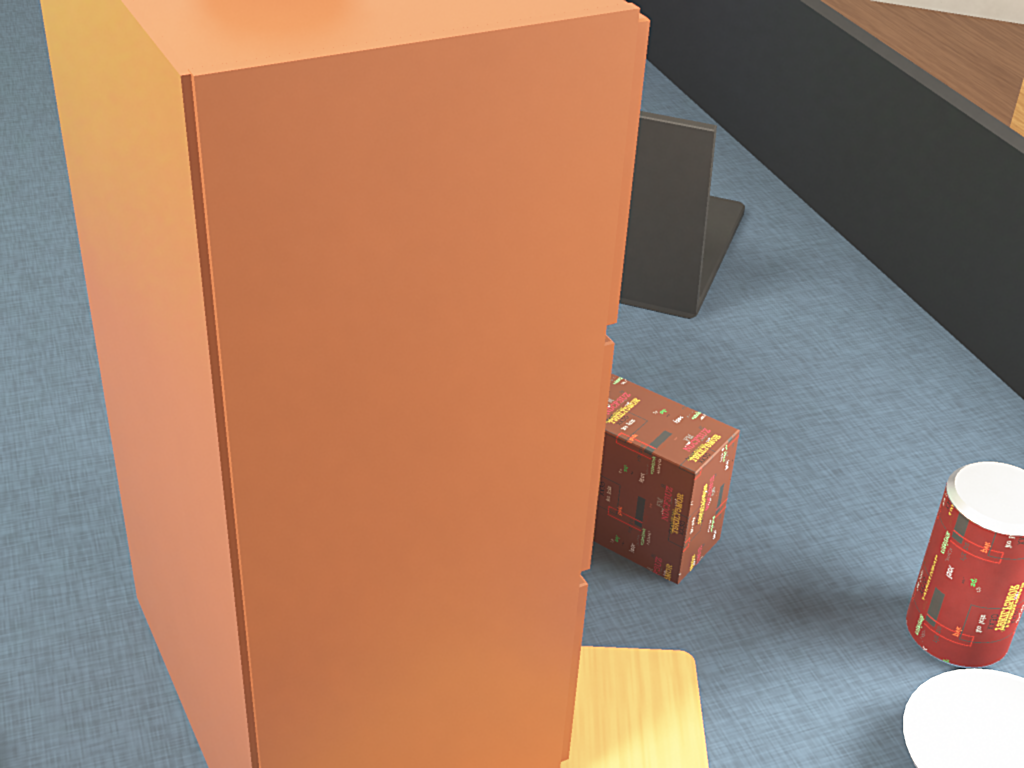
From the camera, how far is the can located at x=972, y=569? Use millimetres. No need to be exact. Write numbers in words. eight hundred ten millimetres
I want to know how far the spot at pixel x=992, y=319 is from the can located at x=972, y=569. Use millimetres. No need to be exact. Write numbers in words. three hundred seventy-three millimetres
what depth is the spot at pixel x=292, y=463 at
Use millimetres. No need to be exact. Write numbers in words. five hundred forty-one millimetres
